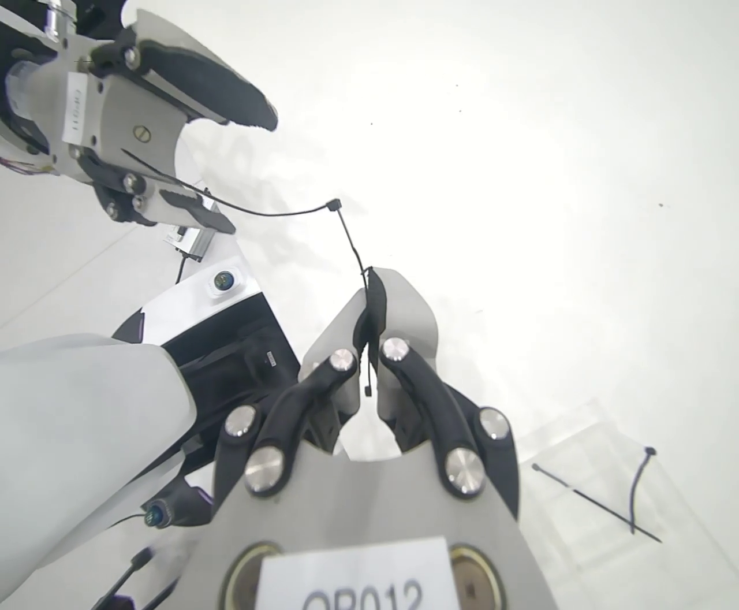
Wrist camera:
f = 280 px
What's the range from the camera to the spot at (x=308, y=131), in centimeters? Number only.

29.3

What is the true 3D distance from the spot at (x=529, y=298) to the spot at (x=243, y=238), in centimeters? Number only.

30.2

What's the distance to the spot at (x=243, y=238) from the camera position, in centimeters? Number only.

29.4

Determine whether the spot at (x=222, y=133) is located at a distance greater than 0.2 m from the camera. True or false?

True.

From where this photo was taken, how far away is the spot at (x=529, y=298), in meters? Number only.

0.241

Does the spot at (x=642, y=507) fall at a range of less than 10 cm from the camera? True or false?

False.

